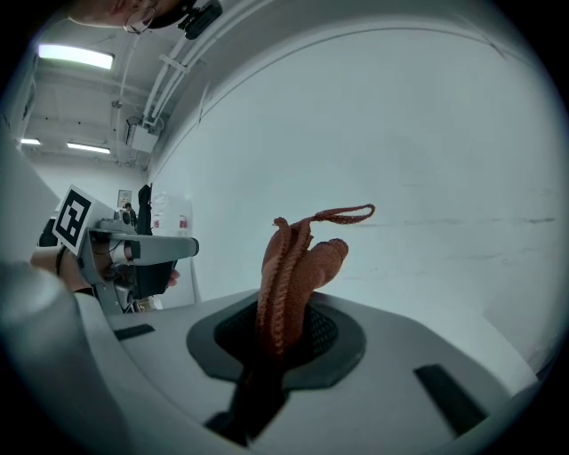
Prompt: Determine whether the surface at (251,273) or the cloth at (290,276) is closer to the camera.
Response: cloth at (290,276)

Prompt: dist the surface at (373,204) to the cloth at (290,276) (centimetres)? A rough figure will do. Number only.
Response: 38

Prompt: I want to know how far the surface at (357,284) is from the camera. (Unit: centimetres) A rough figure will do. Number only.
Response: 36

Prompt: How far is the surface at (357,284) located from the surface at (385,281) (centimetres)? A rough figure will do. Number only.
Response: 8

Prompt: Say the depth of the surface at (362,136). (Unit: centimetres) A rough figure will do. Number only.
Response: 35

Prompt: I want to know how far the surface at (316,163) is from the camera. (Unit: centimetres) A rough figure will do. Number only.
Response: 44

